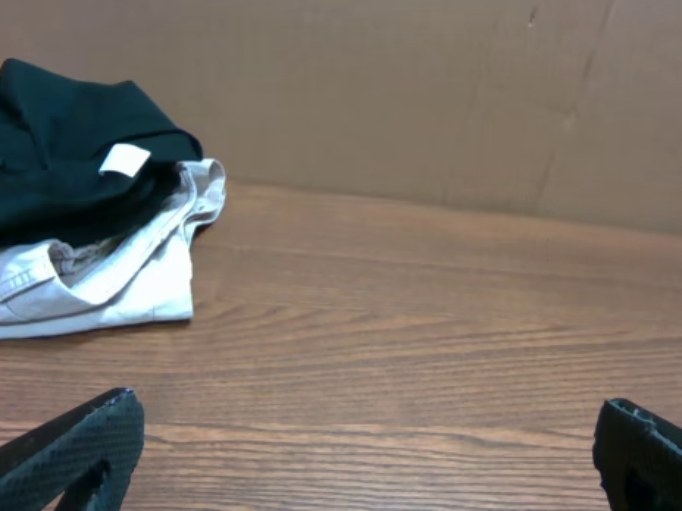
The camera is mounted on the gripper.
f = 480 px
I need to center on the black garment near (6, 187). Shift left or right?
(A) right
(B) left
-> (B) left
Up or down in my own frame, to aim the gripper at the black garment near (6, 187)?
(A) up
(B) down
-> (B) down
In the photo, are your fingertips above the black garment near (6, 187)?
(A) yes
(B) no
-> (B) no
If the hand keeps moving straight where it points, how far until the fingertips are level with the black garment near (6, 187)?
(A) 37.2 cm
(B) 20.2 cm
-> (B) 20.2 cm
